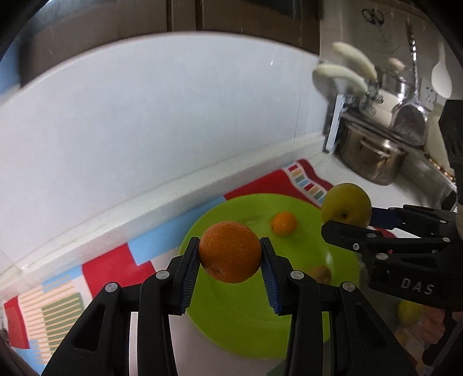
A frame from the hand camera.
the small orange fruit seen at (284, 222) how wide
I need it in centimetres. Around 3.7 centimetres.
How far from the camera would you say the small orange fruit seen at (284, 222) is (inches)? Around 8.4 inches.
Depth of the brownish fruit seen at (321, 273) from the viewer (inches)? Around 6.3 inches.
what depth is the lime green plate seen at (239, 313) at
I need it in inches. Around 6.0 inches.
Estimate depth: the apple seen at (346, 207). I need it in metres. Around 0.128 metres.
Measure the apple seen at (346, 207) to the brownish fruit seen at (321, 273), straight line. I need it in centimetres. Around 8.0 centimetres.
